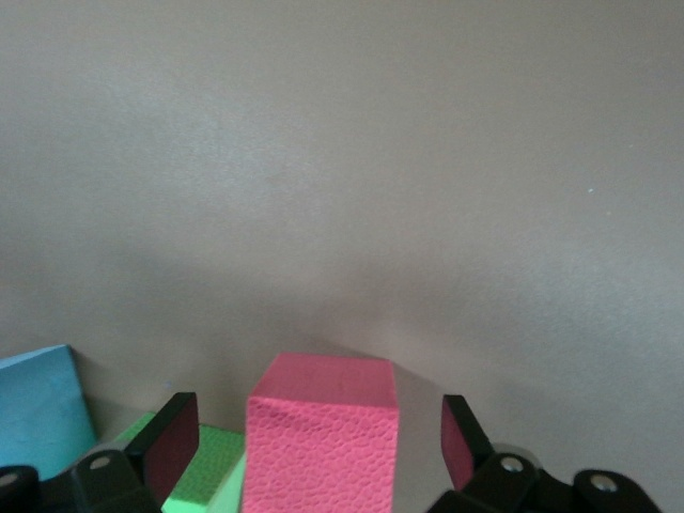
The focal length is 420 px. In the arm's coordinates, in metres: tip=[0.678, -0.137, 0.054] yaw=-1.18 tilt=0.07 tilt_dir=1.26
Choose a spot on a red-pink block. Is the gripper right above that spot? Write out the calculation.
Red-pink block: pixel (322, 412)
Going straight down, the gripper lands at: (319, 417)
Error right in the image ≈ 0.002 m
Error up in the image ≈ 0.004 m
Image right, in the arm's axes = (cos(yaw), sin(yaw)) = (cos(-1.18), sin(-1.18)) = (0.381, -0.925)
Image up, in the arm's axes = (-sin(yaw), cos(yaw)) = (0.925, 0.381)
Move = error right × image right + error up × image up = 0.002 × (0.381, -0.925) + 0.004 × (0.925, 0.381) = (0.004, 0.000) m
Goal = tip + move = (0.678, -0.137) + (0.004, 0.000) = (0.682, -0.137) m
Distance to move = √(0.004² + 0.000²) = 0.004 m
Lined up (within 0.02 m)? 0.004 < 0.02, so yes
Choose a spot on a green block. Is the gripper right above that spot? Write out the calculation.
Green block: pixel (210, 485)
Going straight down, the gripper lands at: (319, 417)
Error right in the image ≈ -0.052 m
Error up in the image ≈ -0.039 m
Image right, in the arm's axes = (cos(yaw), sin(yaw)) = (cos(-1.18), sin(-1.18)) = (0.381, -0.925)
Image up, in the arm's axes = (-sin(yaw), cos(yaw)) = (0.925, 0.381)
Move = error right × image right + error up × image up = -0.052 × (0.381, -0.925) + (-0.039) × (0.925, 0.381) = (-0.056, 0.033) m
Goal = tip + move = (0.678, -0.137) + (-0.056, 0.033) = (0.622, -0.104) m
Distance to move = √((-0.056)² + 0.033²) = 0.065 m
Lined up (within 0.02 m)? 0.065 ≥ 0.02, so no
